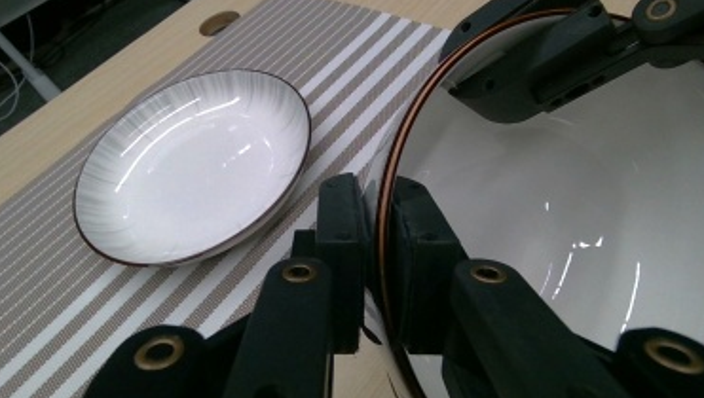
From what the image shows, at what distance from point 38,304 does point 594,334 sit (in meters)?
0.331

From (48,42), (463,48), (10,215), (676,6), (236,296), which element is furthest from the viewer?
(48,42)

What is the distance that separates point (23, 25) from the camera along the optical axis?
1629 mm

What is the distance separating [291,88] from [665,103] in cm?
23.9

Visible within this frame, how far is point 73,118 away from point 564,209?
0.446m

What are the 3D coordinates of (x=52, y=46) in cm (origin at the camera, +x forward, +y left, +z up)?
(180.1, 137.9, 70.2)

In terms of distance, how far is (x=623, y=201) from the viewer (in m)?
0.146

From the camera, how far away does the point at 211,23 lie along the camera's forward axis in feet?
1.550

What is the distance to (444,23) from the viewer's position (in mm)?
378

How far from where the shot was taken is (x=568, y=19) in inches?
3.76

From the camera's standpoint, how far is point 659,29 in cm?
8.7

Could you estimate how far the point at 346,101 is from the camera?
34.1 cm

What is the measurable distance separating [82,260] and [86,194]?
49 mm

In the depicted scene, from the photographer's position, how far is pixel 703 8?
0.083 meters

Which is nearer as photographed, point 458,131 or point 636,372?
point 636,372

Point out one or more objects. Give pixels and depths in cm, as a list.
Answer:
- shallow white plate [190,175]: 31.5 cm

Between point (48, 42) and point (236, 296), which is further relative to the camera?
point (48, 42)

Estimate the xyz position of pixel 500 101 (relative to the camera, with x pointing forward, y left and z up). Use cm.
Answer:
(11.4, -4.0, 2.7)
